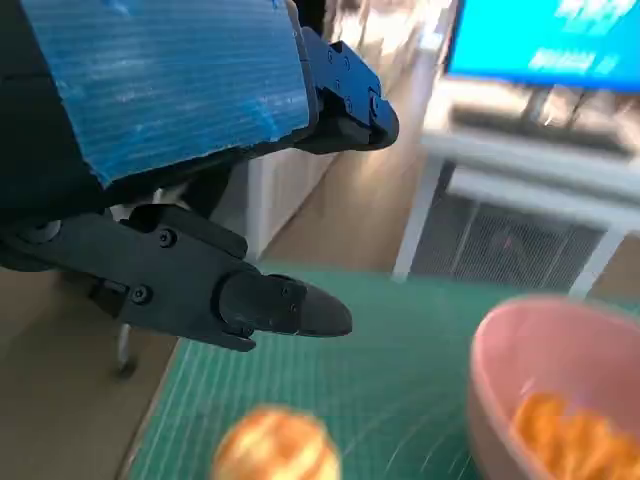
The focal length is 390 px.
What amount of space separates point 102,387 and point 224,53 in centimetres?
110.1

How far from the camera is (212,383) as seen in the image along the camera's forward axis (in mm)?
307

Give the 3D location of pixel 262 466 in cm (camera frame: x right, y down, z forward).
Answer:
(-2.8, 11.2, 19.5)

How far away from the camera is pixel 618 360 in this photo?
0.932ft

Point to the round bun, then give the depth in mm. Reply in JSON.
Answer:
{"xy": [276, 447], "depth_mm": 203}

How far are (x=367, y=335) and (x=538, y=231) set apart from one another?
38.81 inches

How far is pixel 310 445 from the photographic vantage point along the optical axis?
20.9 centimetres

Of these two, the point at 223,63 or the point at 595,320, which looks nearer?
the point at 223,63

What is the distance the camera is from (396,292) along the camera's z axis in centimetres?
44.1

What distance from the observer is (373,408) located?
12.23 inches

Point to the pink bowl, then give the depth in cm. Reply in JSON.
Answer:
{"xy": [520, 360], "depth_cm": 29.5}

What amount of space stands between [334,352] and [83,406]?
2.763 feet

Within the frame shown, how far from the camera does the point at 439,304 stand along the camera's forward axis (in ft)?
1.43

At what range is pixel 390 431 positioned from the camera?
11.62 inches

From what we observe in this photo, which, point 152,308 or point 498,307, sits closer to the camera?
point 152,308

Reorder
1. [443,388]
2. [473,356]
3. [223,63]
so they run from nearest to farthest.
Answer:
[223,63], [473,356], [443,388]

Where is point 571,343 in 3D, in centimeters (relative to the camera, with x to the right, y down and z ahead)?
(19.1, 7.6, 29.3)

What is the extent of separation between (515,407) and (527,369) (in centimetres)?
3.0

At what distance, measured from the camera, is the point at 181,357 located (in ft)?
1.06
